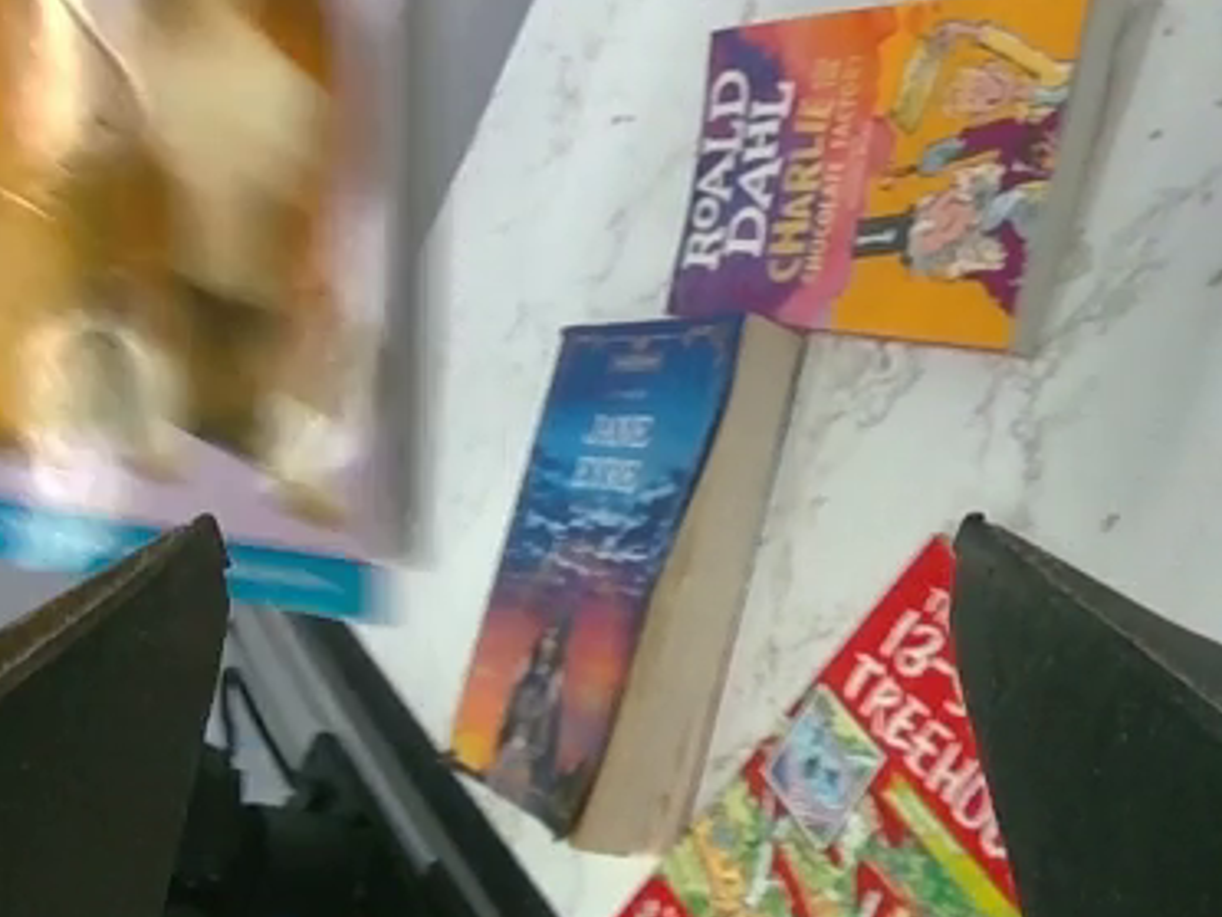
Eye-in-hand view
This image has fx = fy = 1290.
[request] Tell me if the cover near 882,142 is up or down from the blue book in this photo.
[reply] Up
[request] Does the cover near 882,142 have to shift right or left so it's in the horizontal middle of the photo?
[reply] Left
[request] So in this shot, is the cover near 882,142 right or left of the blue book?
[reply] Right
